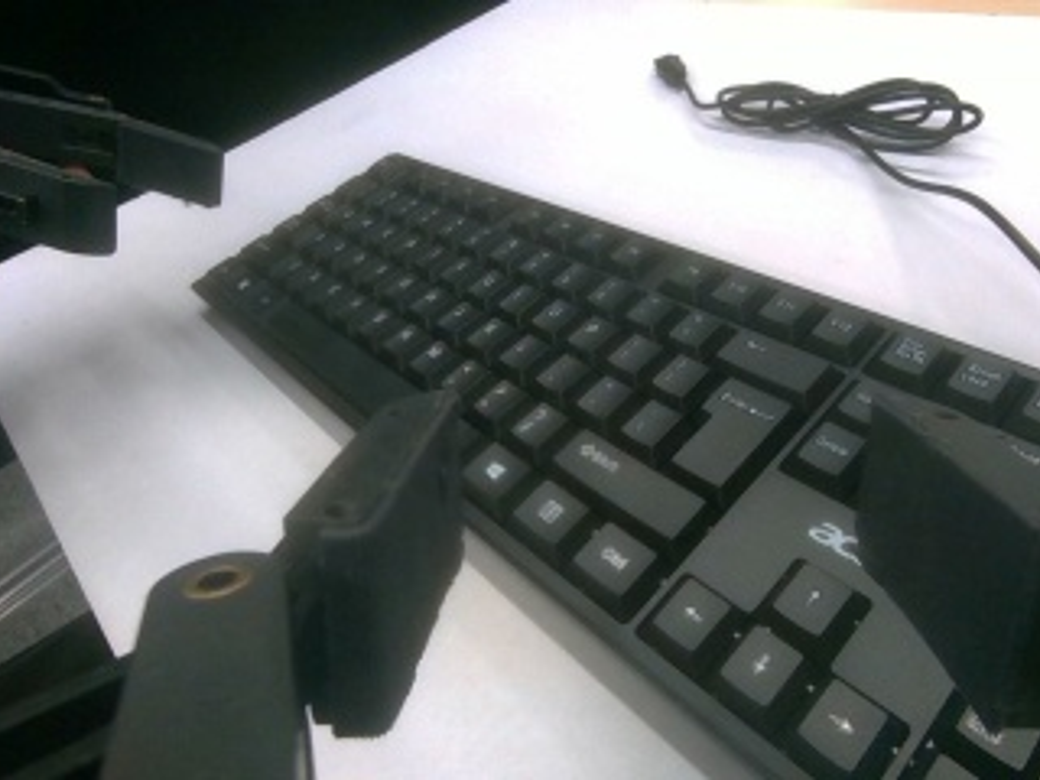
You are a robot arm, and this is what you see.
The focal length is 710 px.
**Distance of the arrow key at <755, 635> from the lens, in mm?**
The arrow key at <755, 635> sits about 155mm away.

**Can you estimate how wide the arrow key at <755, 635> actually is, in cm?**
Around 1.1cm, I'd say.

